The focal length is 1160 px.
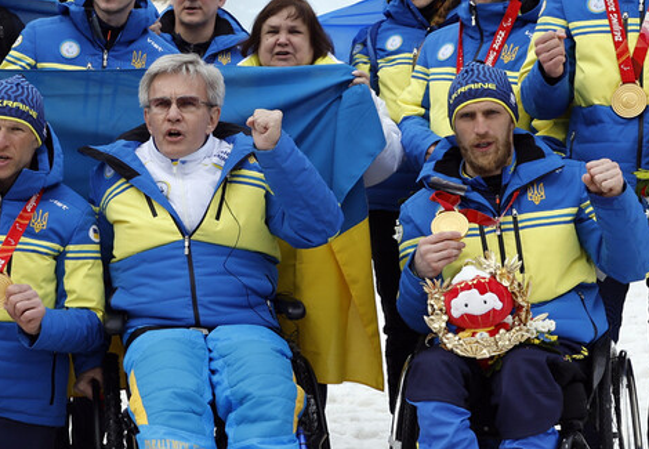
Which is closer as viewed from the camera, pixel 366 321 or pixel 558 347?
pixel 558 347

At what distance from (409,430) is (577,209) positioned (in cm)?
85

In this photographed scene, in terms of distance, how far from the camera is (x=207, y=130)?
13.0ft

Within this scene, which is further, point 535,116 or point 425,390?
point 535,116

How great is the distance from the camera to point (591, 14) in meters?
3.92

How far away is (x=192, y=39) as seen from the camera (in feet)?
15.8

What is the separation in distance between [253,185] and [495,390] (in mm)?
1119

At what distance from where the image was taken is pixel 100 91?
4.45m

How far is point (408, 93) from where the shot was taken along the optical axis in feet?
14.4

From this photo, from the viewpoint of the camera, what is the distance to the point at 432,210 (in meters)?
3.65

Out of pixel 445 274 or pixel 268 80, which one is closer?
pixel 445 274

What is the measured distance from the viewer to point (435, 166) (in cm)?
371

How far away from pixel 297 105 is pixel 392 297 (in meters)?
0.90

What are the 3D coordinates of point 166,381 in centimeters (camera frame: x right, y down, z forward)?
(-48, 47, 347)

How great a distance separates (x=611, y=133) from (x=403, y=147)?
772mm

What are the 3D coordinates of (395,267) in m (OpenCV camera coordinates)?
(0.28, 0.17, 4.68)

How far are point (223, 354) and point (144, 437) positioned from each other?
377 millimetres

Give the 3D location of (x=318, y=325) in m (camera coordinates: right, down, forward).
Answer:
(-0.02, 0.38, 4.39)

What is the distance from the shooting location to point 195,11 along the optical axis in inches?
187

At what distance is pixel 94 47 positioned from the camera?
4561 mm

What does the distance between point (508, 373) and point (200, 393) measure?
36.2 inches
